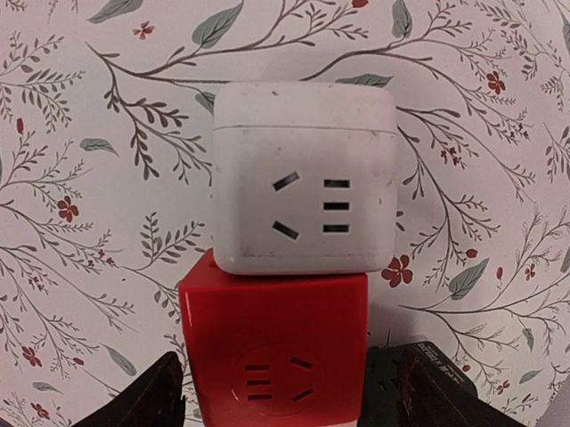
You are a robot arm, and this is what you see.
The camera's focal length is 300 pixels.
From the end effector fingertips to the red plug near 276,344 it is 0.015 m.
